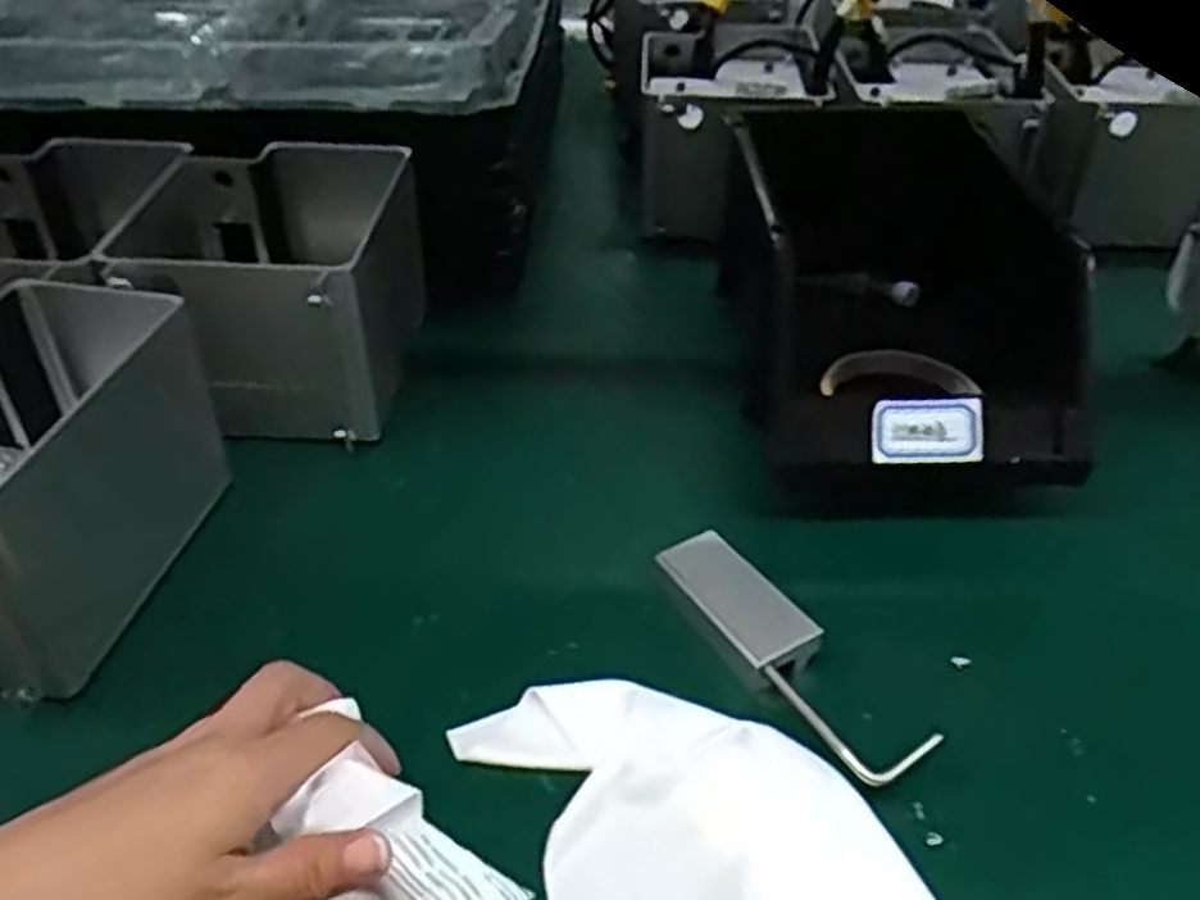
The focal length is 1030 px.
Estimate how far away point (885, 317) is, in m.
0.517
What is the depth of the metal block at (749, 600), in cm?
46.5
